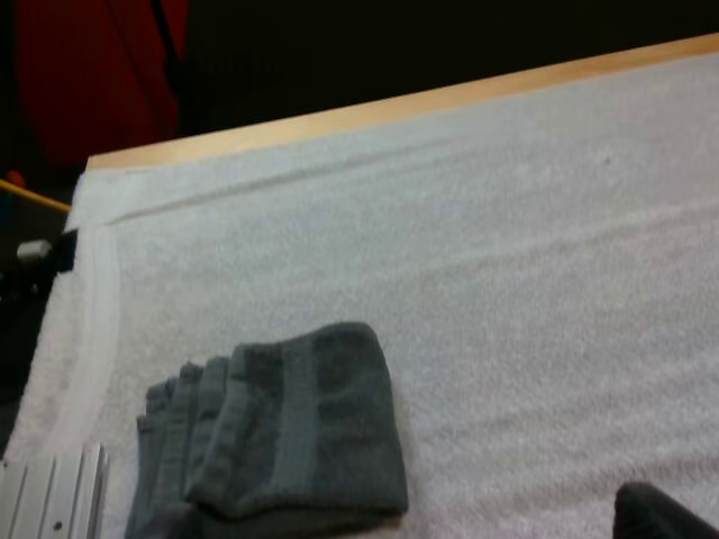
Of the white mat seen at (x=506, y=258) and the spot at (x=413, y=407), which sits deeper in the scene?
white mat seen at (x=506, y=258)
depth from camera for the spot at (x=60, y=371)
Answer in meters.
0.568
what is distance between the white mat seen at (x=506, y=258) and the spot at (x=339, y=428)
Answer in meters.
0.236
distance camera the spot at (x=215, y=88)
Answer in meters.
1.297
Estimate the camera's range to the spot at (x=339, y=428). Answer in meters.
0.439
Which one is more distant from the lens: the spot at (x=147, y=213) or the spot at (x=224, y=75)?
spot at (x=224, y=75)
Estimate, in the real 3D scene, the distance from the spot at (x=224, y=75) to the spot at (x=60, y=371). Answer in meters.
0.854
